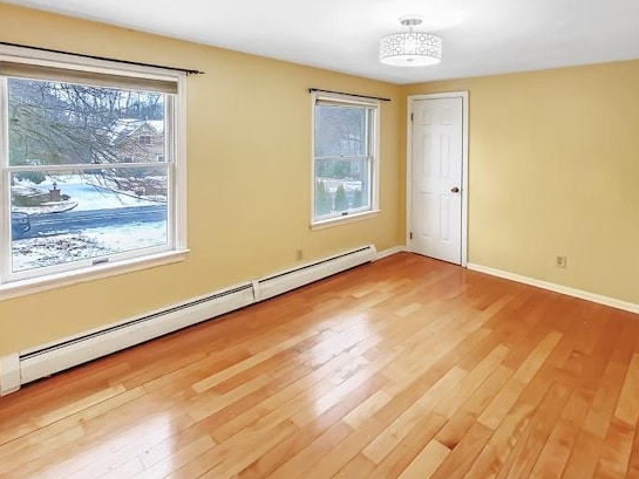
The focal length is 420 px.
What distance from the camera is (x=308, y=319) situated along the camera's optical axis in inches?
141

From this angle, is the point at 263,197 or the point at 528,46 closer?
the point at 528,46

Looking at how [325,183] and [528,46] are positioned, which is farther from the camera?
[325,183]

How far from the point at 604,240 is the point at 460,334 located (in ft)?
6.04

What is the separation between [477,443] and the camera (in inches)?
82.7

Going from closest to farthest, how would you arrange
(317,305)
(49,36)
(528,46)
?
(49,36)
(528,46)
(317,305)

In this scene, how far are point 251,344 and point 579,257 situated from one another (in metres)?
3.24

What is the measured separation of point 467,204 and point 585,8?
108 inches

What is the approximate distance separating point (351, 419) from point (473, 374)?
933 mm

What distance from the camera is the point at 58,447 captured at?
2074mm

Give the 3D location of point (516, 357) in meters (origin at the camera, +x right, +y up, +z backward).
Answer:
(1.36, -0.82, -2.95)

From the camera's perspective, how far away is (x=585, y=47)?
3242mm

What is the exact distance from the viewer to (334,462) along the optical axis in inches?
78.2

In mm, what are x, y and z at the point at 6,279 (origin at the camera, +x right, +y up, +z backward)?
(-1884, -238, -2566)

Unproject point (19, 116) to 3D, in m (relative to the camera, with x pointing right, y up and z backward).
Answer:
(-1.80, 0.74, -2.53)

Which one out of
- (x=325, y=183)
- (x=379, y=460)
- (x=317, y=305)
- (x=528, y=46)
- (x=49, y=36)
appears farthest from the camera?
(x=325, y=183)

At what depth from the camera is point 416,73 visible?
4496mm

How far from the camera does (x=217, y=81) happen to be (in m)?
3.42

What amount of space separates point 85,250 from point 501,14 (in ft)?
10.1

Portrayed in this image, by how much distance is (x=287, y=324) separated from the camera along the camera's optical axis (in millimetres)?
3466

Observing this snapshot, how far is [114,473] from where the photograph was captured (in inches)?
75.1

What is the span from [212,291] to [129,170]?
3.90 ft
